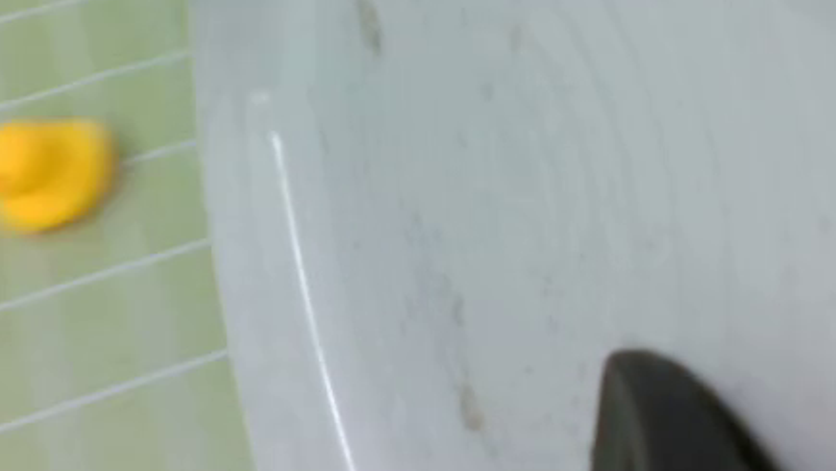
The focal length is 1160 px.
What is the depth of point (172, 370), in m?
0.424
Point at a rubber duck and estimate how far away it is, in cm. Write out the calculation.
Location: (43, 175)
Edges: (38, 121), (41, 230)
Size in the image = sqrt((41 - 38)**2 + (230 - 121)**2) = 109 px
Real size ~ 4.4 cm
Distance from the camera = focal length * real size / size in the image = 1160 * 4.4 / 109 = 46.8 cm
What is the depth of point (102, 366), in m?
0.427
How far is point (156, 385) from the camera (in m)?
0.421
